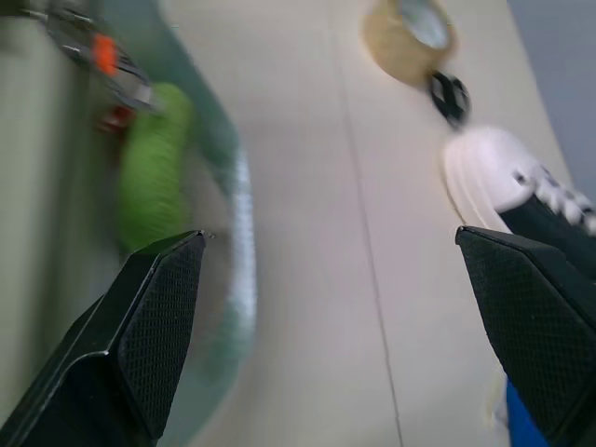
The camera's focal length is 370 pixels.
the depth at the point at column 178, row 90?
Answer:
~16.4cm
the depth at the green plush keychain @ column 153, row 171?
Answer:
~15.3cm
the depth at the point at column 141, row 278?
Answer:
~6.8cm
